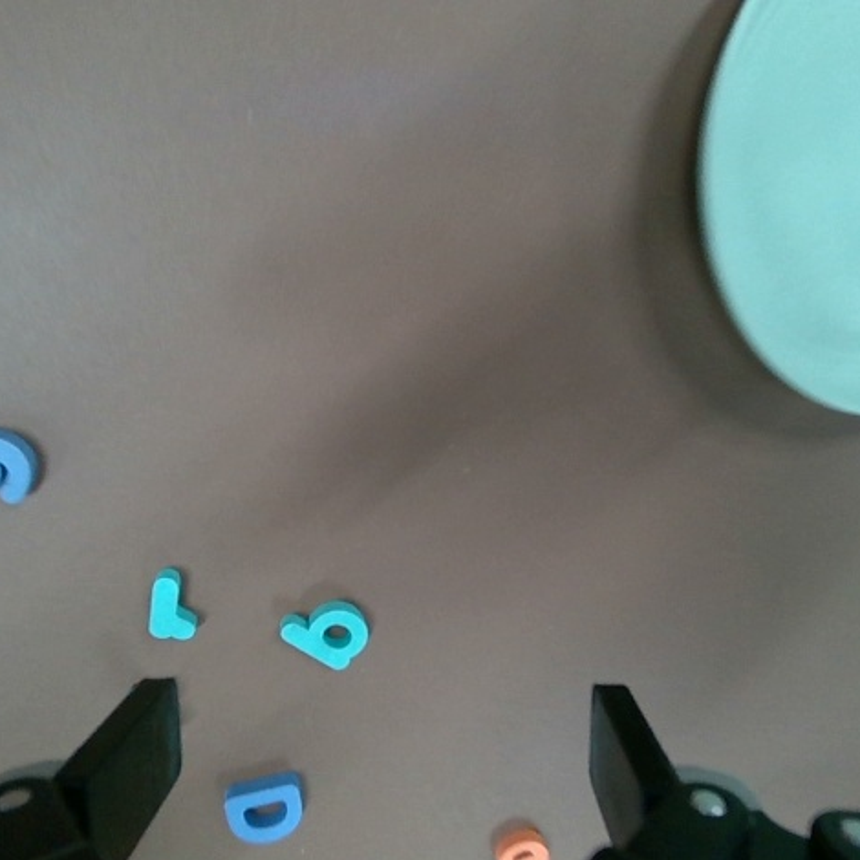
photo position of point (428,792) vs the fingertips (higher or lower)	Lower
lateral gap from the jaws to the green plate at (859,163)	Right 17.4 centimeters
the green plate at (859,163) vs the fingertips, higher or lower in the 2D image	Higher
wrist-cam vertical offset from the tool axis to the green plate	Up 15.3 centimeters
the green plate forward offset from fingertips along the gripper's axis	12.2 centimeters
